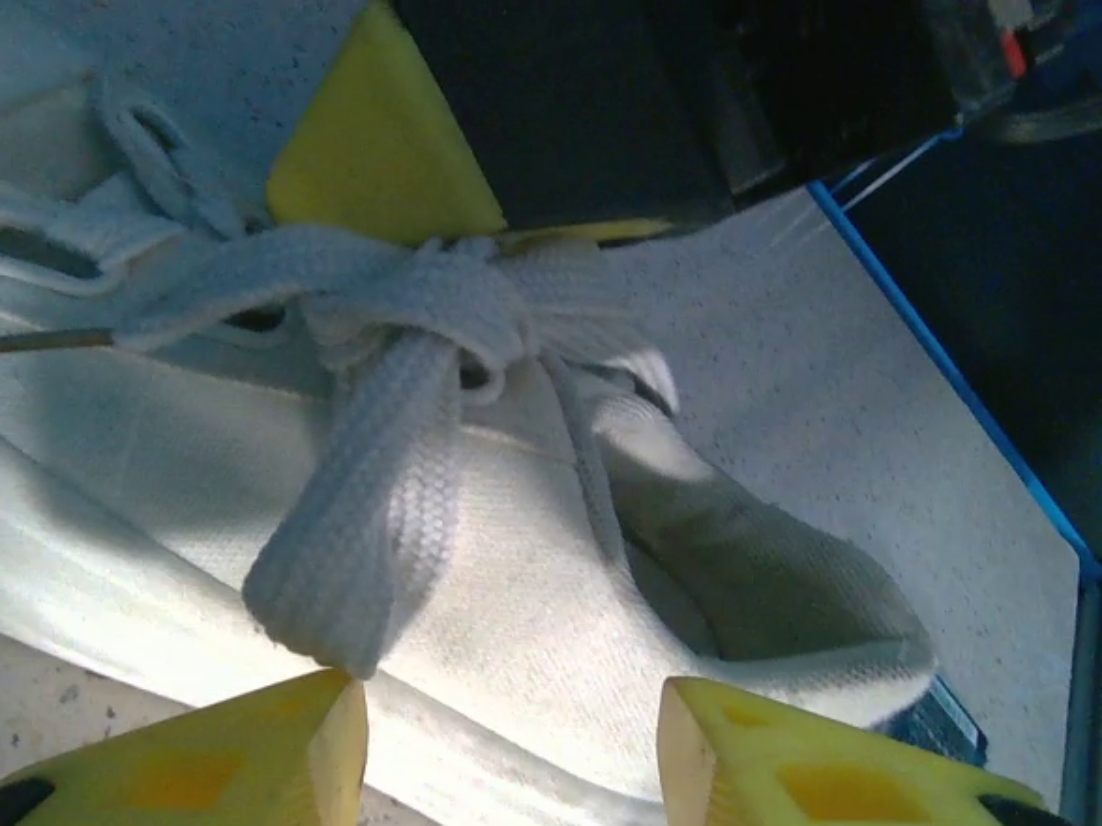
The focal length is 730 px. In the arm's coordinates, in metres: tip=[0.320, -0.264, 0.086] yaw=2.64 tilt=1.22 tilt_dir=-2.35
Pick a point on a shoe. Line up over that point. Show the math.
Shoe: pixel (508, 532)
Going straight down, the gripper lands at: (290, 811)
Offset right in the image ≈ -0.001 m
Offset up in the image ≈ 0.027 m
Image right, in the arm's axes = (cos(yaw), sin(yaw)) = (cos(2.64), sin(2.64)) = (-0.877, 0.481)
Image up, in the arm's axes = (-sin(yaw), cos(yaw)) = (-0.481, -0.877)
Move = offset right * image right + offset up * image up = -0.001 * (-0.877, 0.481) + 0.027 * (-0.481, -0.877) = (-0.012, -0.024) m
New position = tip + move = (0.320, -0.264) + (-0.012, -0.024) = (0.308, -0.288) m
Length of the move = sqrt((-0.012)^2 + (-0.024)^2) = 0.027 m
Lined up before moving (within 0.02 m)? 0.027 >= 0.02, so no
